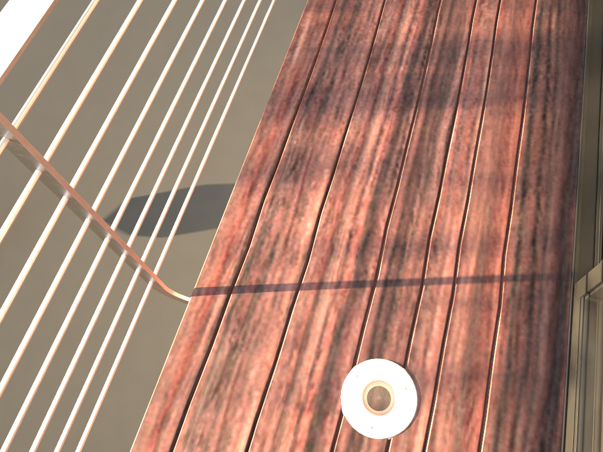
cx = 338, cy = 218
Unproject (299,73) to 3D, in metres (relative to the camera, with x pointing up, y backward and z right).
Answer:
(0.45, -1.62, -0.12)

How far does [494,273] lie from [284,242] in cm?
55

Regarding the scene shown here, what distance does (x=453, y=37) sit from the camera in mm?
1676

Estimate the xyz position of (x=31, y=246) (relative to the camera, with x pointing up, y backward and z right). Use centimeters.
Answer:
(-58, -1073, -632)

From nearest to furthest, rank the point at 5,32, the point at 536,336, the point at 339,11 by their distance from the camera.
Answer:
the point at 5,32 < the point at 536,336 < the point at 339,11

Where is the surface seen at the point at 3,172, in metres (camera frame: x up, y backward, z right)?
(1.01, -11.44, -7.34)

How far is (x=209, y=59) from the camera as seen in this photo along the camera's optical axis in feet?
40.9

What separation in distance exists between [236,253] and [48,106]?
12.8m

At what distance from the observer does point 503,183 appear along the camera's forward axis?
4.70 feet

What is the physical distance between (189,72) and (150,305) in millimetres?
9784

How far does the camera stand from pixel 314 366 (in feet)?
4.01

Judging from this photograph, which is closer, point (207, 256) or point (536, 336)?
point (536, 336)

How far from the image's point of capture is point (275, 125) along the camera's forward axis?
153cm

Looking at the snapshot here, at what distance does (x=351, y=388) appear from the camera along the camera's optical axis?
1196 mm

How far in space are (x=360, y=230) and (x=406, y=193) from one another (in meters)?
0.17

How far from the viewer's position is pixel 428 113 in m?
1.54

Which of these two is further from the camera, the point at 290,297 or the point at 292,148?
the point at 292,148

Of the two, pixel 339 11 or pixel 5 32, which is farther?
pixel 339 11

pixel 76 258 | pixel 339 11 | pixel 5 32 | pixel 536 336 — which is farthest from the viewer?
pixel 76 258

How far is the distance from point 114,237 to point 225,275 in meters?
0.38

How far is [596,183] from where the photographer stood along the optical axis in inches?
56.3

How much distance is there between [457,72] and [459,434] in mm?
1041

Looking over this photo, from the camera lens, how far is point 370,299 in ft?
4.26
